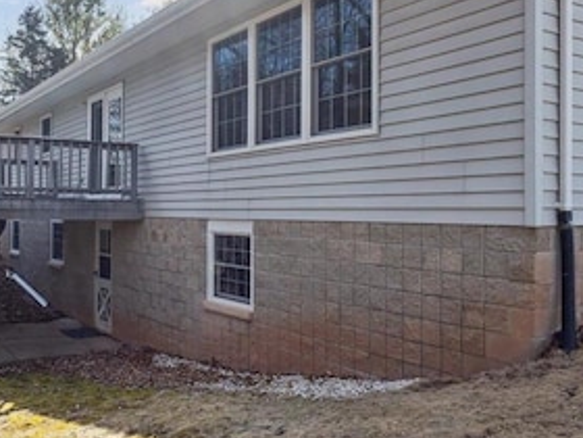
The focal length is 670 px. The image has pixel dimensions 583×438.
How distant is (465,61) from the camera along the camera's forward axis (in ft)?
18.4

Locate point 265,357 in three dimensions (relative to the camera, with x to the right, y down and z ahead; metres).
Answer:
(-0.33, 1.63, 7.84)

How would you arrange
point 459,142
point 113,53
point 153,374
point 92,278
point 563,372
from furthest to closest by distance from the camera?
point 92,278
point 113,53
point 153,374
point 459,142
point 563,372

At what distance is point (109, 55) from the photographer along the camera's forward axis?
1042 centimetres

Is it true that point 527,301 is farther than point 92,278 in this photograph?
No

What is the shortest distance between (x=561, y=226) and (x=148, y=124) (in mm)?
7226

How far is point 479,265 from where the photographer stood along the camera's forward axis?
5.42 metres

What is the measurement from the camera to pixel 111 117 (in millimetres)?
12284

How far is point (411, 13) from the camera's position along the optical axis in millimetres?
6104

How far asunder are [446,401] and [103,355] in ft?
20.9

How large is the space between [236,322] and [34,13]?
1232 inches

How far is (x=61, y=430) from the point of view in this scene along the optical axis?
532cm

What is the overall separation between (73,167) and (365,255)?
561 centimetres

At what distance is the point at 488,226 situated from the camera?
5379 mm

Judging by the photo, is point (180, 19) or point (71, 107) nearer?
point (180, 19)

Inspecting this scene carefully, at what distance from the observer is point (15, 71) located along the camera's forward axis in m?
34.9

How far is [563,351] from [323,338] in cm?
242

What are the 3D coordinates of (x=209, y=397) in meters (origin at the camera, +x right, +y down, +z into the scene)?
(-0.75, 1.59, 5.92)

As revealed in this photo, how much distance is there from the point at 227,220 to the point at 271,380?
7.90ft

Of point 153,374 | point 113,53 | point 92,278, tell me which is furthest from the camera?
point 92,278

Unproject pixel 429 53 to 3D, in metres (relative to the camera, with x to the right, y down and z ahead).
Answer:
(1.17, -1.43, 5.92)

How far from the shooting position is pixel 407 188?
6072 mm

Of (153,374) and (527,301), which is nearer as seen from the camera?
(527,301)
